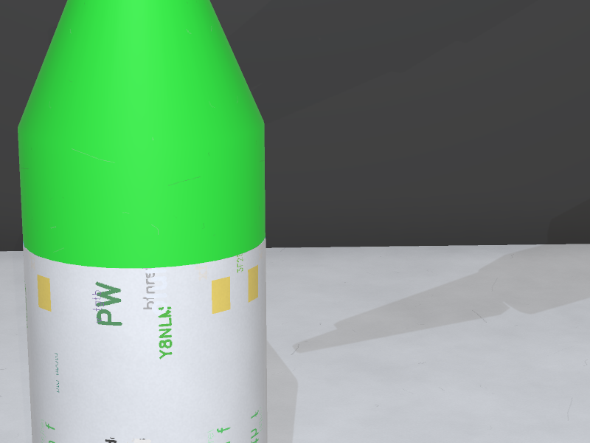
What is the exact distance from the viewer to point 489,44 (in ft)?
3.380

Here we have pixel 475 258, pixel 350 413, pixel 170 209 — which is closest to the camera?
pixel 170 209

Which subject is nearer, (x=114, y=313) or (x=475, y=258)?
(x=114, y=313)

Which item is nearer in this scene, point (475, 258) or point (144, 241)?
point (144, 241)

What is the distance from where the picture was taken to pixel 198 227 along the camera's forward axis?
1.436 ft

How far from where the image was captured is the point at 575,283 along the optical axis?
96.7 centimetres

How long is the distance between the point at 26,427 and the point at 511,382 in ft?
0.823

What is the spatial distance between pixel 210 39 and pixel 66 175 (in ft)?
0.193

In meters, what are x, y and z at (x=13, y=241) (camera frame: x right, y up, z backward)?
(-0.198, -0.014, -1.050)

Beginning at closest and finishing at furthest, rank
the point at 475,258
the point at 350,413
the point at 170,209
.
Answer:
the point at 170,209 → the point at 350,413 → the point at 475,258

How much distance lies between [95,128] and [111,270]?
0.042 meters

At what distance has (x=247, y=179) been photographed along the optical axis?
17.68 inches

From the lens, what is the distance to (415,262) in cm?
101.8

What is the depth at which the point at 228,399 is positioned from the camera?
456 millimetres

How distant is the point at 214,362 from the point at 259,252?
0.123ft

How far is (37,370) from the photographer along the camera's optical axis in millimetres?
462

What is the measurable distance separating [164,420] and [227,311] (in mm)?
37

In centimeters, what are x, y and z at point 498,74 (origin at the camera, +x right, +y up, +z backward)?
(14.1, 10.1, -103.5)

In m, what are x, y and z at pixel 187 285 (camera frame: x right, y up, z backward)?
(-0.032, -0.019, -0.440)

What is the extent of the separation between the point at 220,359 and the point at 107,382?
3.5 centimetres

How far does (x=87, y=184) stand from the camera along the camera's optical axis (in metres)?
0.432

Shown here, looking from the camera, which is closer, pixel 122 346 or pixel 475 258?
pixel 122 346

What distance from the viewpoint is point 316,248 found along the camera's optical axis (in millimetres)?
1056
